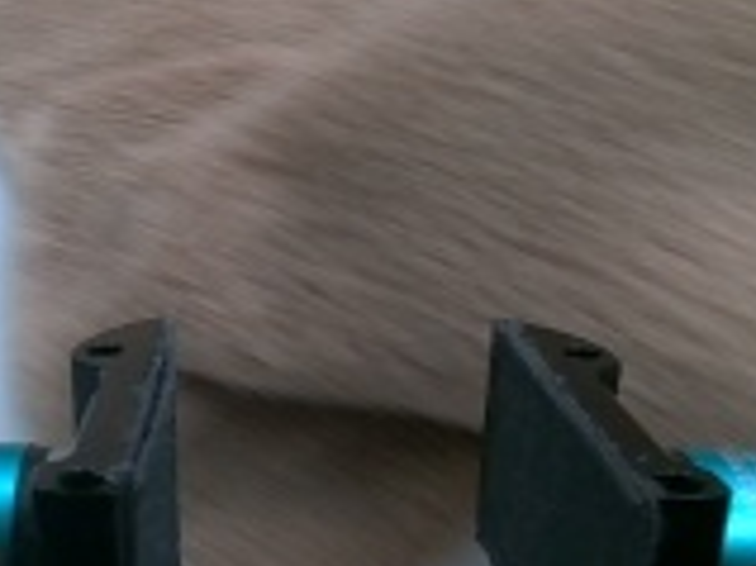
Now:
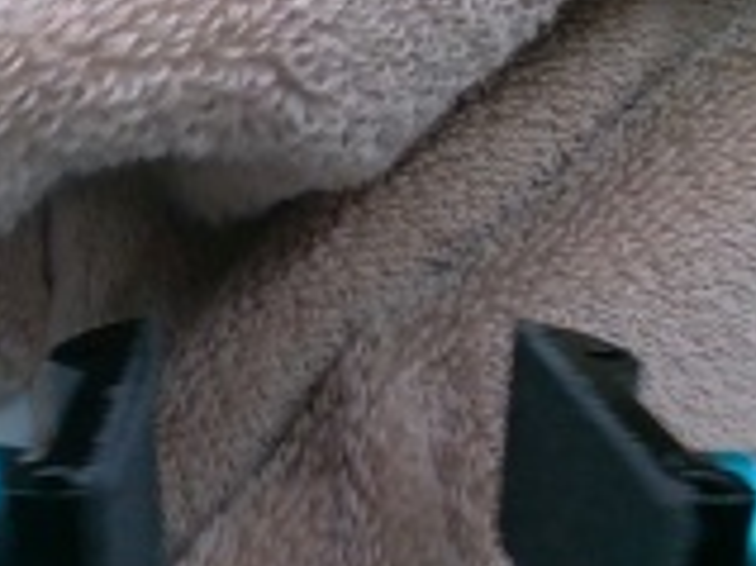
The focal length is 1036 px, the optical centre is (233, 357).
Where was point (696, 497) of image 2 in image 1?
on the gripper
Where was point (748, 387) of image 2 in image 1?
out of view
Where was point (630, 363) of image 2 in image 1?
on the gripper
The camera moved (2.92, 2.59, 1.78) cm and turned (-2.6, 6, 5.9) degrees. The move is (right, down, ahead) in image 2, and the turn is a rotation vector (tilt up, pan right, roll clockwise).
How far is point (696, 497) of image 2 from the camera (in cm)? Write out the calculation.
Same point in image 1: it moves with the camera, so can't triangulate
Depth ≈ 7.3 cm
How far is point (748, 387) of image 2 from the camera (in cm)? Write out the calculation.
Same point in image 1: out of view, so can't triangulate
Depth ≈ 13.8 cm
